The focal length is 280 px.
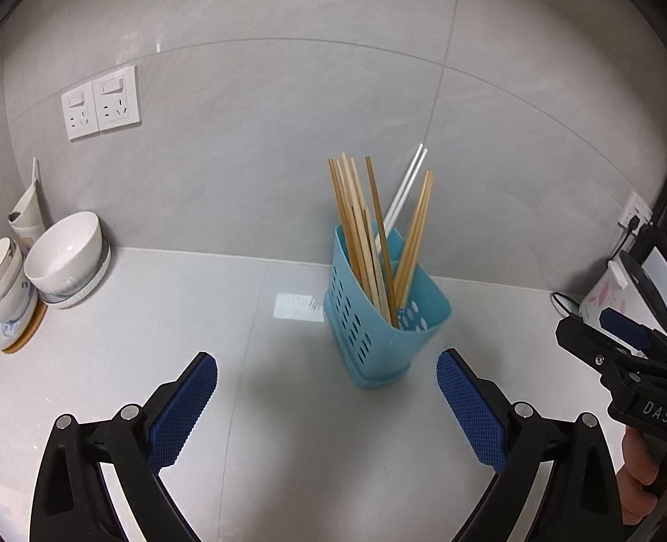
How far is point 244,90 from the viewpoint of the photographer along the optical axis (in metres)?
0.262

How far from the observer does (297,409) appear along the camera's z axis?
11.18 inches

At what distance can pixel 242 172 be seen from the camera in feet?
1.115

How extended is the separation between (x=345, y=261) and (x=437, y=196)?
0.184 meters

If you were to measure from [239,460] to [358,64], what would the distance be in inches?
17.77

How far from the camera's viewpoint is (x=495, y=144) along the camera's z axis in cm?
29.8

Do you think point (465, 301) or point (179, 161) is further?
point (465, 301)

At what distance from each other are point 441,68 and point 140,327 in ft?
1.709

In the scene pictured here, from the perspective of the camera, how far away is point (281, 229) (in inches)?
16.07

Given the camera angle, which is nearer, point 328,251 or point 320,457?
point 320,457

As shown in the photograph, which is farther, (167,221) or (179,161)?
(167,221)

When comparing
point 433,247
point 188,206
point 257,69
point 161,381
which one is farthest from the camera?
point 433,247

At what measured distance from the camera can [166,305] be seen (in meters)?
0.354

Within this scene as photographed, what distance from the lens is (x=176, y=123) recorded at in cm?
28.0

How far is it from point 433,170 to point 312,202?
173 millimetres

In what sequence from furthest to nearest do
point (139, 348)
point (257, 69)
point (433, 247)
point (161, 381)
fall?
point (433, 247) > point (139, 348) > point (161, 381) > point (257, 69)

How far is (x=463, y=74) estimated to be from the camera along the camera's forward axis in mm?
238

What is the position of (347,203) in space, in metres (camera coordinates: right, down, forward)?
(0.014, -0.065, 0.259)

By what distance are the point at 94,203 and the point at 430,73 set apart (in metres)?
0.563

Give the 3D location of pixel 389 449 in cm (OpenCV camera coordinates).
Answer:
(6.6, 20.2, 26.0)

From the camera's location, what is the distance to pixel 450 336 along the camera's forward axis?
0.386m

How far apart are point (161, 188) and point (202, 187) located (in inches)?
2.90

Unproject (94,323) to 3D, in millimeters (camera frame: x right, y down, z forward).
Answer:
(-373, 78, 301)
